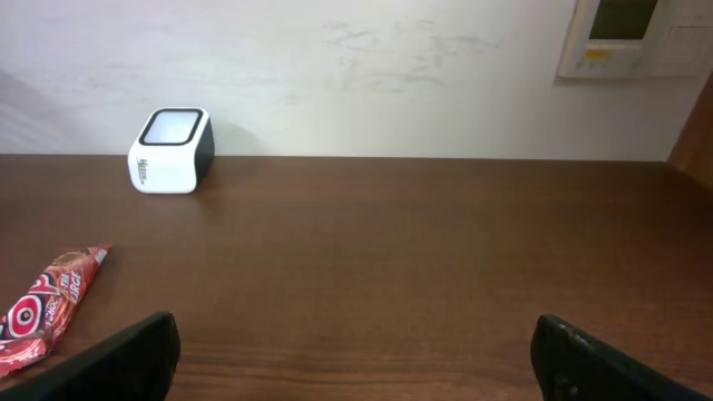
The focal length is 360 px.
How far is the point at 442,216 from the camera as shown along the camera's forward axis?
18.44 inches

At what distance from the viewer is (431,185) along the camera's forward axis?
1.791ft

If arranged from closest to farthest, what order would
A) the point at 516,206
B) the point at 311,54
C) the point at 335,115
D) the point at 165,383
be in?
the point at 165,383 → the point at 516,206 → the point at 311,54 → the point at 335,115

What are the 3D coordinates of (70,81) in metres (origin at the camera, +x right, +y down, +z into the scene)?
(-0.447, -0.186, 0.566)

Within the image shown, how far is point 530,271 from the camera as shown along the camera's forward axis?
37.6 centimetres

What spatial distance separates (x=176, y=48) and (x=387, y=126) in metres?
0.349

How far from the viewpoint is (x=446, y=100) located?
591 millimetres

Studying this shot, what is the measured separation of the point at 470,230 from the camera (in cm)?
44.3

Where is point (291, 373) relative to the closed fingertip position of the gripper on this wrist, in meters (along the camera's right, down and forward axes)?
(-0.046, 0.095, 0.173)

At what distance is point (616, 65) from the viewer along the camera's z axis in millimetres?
560

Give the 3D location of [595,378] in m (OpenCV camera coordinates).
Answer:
(0.048, 0.035, 0.071)

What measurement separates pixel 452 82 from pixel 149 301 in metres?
0.509

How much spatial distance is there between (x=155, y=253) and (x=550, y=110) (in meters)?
0.621

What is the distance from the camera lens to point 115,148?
0.623 metres

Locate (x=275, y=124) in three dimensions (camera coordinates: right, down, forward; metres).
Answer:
(-0.130, -0.126, 0.607)

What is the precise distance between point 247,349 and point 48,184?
456 millimetres

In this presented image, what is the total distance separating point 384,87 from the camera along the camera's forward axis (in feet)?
1.899

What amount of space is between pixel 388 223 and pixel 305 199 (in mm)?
122

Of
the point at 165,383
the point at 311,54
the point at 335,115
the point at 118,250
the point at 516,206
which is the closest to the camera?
the point at 165,383

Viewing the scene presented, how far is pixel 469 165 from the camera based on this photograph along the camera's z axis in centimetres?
61.8

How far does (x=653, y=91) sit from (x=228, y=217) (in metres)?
0.692

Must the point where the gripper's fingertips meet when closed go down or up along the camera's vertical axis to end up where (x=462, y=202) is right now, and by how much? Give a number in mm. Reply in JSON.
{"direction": "up", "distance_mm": 31}

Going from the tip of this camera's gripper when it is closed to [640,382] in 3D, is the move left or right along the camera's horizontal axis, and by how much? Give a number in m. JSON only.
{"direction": "right", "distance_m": 0.049}

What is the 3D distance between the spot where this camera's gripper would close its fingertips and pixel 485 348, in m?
0.240

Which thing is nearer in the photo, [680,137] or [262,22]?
[262,22]

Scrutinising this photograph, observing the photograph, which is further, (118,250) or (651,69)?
(651,69)

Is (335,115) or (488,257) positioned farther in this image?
(335,115)
